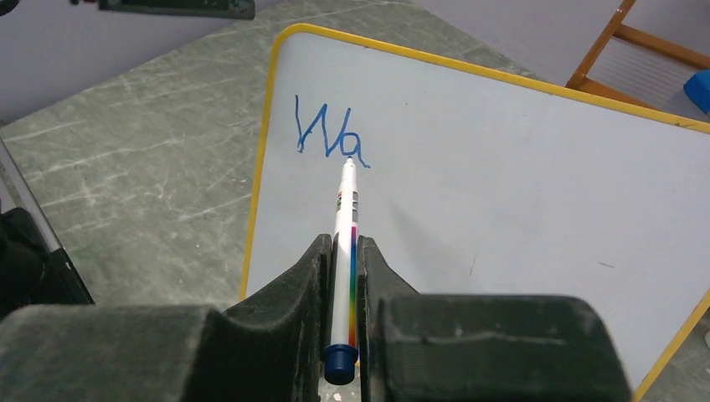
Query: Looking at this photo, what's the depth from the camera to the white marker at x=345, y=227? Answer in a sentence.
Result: The range from the camera to the white marker at x=345, y=227 is 6.1 inches.
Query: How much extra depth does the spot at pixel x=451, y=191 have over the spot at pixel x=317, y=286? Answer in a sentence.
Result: The distance from the camera to the spot at pixel x=451, y=191 exceeds that to the spot at pixel x=317, y=286 by 6.7 inches.
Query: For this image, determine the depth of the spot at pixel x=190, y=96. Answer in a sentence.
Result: The camera is separated from the spot at pixel x=190, y=96 by 22.2 inches.
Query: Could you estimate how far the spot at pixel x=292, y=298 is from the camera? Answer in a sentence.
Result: The spot at pixel x=292, y=298 lies at roughly 3.3 inches from the camera.
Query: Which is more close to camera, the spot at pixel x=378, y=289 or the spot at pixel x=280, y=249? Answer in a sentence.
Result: Between the spot at pixel x=378, y=289 and the spot at pixel x=280, y=249, the one closer to the camera is the spot at pixel x=378, y=289.
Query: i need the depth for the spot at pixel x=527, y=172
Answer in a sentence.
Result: The estimated depth of the spot at pixel x=527, y=172 from the camera is 10.0 inches.
